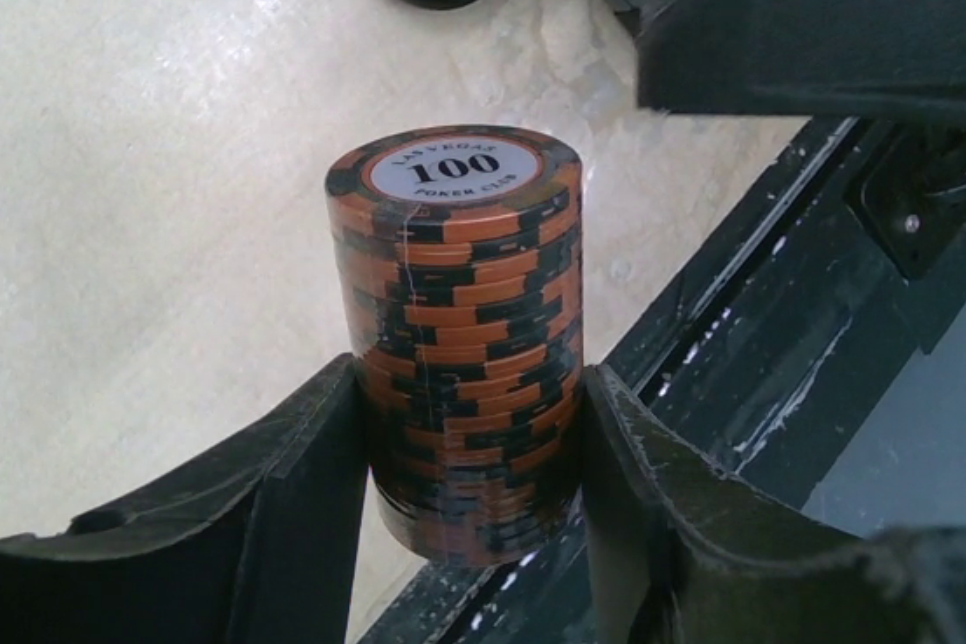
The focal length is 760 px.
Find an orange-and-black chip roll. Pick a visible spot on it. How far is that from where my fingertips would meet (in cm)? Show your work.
Where the fingertips would meet: pixel (478, 374), depth ≈ 14.8 cm
Orange-and-black chip roll: pixel (456, 334), depth ≈ 10.7 cm
Ahead = object depth − fingertip depth = 10.7 − 14.8 = -4.1 cm
Right of the fingertips ≈ -0.1 cm
Down from the fingertips ≈ -1.2 cm
Straight-line distance = √(ahead² + right² + down²) = √((-4.1)² + (-0.1)² + (-1.2)²) = 4.3 cm
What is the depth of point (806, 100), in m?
0.10
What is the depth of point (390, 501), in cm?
12.9
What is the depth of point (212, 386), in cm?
25.8
